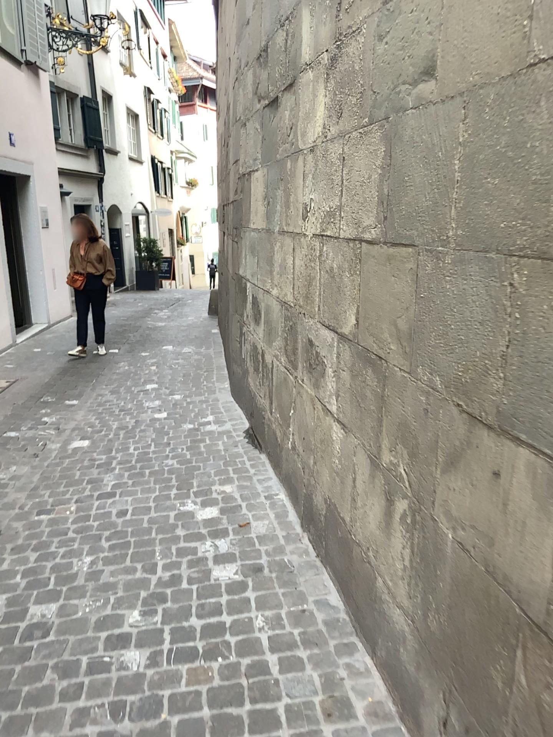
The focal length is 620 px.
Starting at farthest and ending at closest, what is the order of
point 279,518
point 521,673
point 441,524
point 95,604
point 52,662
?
point 279,518
point 95,604
point 52,662
point 441,524
point 521,673

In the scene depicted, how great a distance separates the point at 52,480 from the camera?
3592 millimetres

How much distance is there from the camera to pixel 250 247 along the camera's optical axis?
158 inches

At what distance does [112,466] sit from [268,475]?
974 millimetres

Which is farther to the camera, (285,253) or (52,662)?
(285,253)

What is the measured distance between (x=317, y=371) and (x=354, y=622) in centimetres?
99

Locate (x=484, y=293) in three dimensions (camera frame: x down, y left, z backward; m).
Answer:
(-0.14, -0.45, -1.33)

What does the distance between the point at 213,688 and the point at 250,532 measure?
0.97 metres

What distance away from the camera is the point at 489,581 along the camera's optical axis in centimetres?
132

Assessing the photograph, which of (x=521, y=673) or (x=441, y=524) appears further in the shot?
(x=441, y=524)

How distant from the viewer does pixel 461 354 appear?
143cm

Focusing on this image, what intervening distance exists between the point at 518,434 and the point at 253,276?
114 inches

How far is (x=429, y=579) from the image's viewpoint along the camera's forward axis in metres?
1.61

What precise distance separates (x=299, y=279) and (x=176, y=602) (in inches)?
58.6

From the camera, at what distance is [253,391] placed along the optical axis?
4.10 m

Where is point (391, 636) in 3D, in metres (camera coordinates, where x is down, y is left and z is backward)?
(0.84, -0.36, -1.88)

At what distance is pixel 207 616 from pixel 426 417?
4.10 ft

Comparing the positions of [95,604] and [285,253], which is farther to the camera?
[285,253]

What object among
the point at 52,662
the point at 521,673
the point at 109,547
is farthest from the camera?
the point at 109,547

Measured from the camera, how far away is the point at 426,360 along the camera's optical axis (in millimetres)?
1608

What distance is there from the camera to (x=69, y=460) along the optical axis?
12.7 feet

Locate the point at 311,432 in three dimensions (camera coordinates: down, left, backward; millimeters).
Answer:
(317, -159, -2732)

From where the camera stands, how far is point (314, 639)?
216 centimetres
